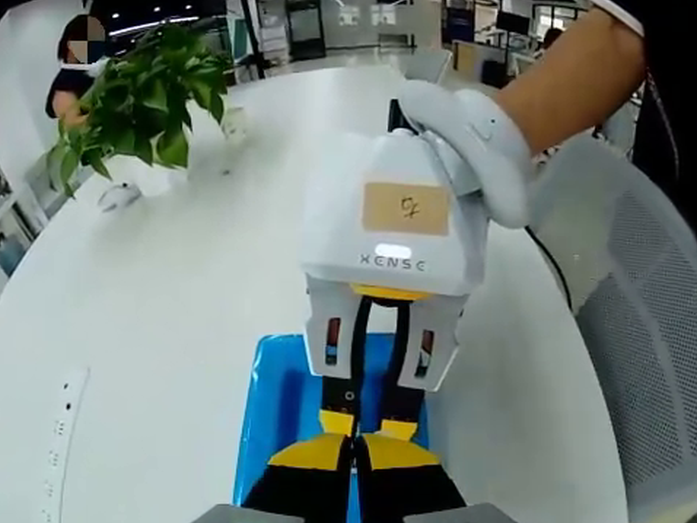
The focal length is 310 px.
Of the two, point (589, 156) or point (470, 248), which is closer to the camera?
point (470, 248)

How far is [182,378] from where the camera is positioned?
10.08 inches

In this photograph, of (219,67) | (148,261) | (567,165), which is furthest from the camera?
(219,67)

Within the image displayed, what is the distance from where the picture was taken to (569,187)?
0.329 meters

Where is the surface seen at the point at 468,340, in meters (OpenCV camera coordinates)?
(0.113, 0.072, 0.265)

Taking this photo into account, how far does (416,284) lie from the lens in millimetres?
90

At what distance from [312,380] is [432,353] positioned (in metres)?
0.129

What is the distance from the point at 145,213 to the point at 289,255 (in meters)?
0.359

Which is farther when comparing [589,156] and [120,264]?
[120,264]

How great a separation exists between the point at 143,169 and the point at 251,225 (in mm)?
314

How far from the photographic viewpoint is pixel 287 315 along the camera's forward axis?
30.3 centimetres

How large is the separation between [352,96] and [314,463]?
1005 millimetres

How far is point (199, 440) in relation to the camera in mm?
211

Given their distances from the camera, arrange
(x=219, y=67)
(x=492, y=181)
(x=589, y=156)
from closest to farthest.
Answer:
(x=492, y=181), (x=589, y=156), (x=219, y=67)

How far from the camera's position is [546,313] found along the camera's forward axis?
27.5 centimetres

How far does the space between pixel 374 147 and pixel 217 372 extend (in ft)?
0.831

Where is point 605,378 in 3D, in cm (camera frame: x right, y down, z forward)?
(29.4, 12.2, 24.0)

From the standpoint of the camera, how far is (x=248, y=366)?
26.4 centimetres

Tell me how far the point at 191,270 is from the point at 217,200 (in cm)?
16.5

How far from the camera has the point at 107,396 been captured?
0.238 meters

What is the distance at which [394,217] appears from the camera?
0.291ft

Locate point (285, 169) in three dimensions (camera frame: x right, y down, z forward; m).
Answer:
(-0.113, -0.167, 0.531)

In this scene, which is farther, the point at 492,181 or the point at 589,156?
the point at 589,156
